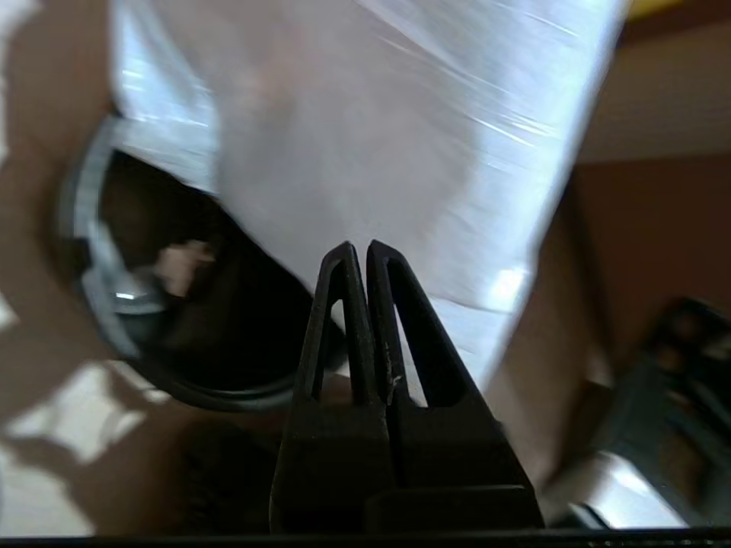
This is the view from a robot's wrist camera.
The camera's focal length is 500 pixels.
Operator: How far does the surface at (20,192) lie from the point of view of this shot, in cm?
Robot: Somewhere near 46.8 cm.
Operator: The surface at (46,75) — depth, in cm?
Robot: About 47.9 cm.
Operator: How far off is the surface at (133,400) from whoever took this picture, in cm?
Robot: The camera is 56.1 cm from the surface at (133,400).
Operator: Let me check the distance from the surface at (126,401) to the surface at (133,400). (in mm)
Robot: Around 9 mm.
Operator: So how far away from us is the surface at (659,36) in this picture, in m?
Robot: Its depth is about 0.651 m.
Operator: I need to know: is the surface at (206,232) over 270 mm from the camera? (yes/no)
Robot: Yes.
